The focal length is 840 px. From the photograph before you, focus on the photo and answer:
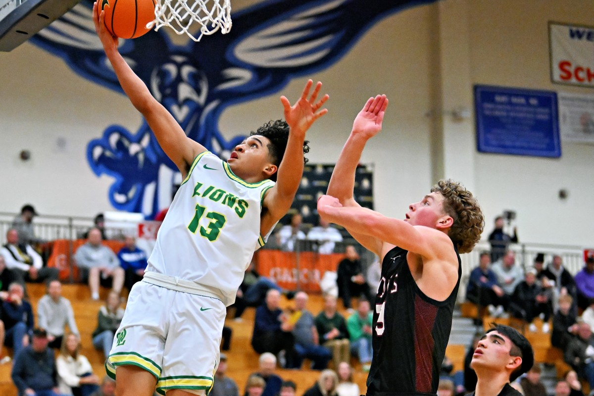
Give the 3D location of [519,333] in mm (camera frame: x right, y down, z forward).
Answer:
(1376, 839, 5199)

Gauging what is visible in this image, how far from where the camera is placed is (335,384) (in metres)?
11.6

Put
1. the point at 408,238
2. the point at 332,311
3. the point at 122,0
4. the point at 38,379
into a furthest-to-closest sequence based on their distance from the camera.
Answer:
the point at 332,311 → the point at 38,379 → the point at 122,0 → the point at 408,238

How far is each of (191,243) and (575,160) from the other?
59.8ft

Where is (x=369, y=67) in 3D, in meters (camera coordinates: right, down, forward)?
(1.70, -3.07, 19.64)

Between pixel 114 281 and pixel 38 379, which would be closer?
pixel 38 379

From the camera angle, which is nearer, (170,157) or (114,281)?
(170,157)

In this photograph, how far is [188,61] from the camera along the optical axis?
1811cm

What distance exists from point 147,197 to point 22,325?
5.93 meters

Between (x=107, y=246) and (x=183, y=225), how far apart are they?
10858mm

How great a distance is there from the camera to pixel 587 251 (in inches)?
726

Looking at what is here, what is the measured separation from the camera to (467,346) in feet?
53.5

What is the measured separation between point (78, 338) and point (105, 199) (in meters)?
5.60

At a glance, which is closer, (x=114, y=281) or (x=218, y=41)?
(x=114, y=281)

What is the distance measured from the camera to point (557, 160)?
20.7 metres

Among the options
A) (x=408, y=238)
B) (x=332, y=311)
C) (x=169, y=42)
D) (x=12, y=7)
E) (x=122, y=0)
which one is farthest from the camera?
(x=169, y=42)

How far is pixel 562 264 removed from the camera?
18266 mm

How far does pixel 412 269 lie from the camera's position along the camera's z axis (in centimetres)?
416

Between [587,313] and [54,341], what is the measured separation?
9.89 m

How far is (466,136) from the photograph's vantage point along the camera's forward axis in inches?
773

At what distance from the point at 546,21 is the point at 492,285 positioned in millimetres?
7975

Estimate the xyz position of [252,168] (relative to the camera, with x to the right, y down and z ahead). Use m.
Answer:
(-0.25, -0.17, 4.66)

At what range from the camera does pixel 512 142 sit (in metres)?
20.3
